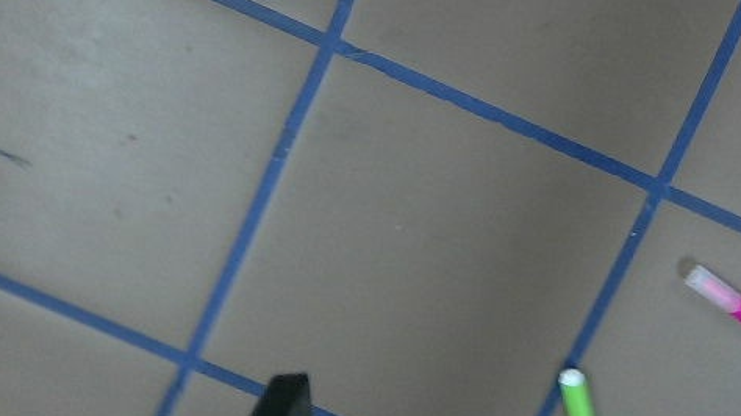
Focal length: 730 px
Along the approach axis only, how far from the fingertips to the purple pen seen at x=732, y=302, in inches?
12.4 in
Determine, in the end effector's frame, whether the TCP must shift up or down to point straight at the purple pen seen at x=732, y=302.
down
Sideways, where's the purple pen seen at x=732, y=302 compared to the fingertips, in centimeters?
right 15.8 cm
